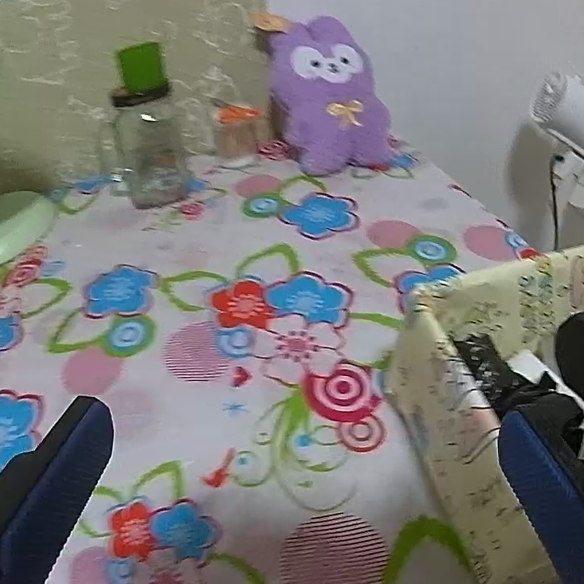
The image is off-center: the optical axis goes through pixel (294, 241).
Please provide the camera-relative position of the purple plush toy as an (x, y, z) triple in cm, using the convention x right, y forward, z up.

(2.4, 57.4, 23.2)

